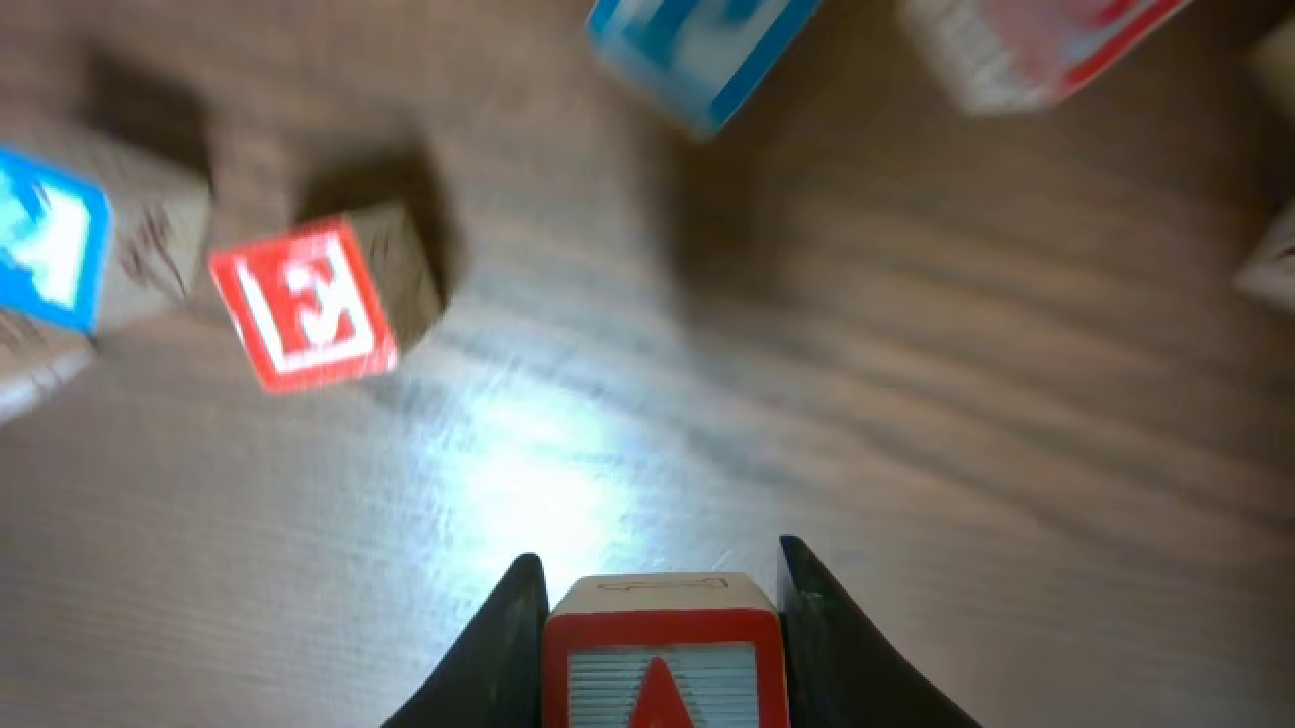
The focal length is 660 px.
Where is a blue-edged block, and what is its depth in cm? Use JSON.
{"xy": [55, 213], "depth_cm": 12.3}
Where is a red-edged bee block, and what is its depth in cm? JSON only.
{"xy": [662, 644], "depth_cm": 7.5}
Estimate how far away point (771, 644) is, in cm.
7.5
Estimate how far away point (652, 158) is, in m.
0.15
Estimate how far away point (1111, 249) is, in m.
0.15
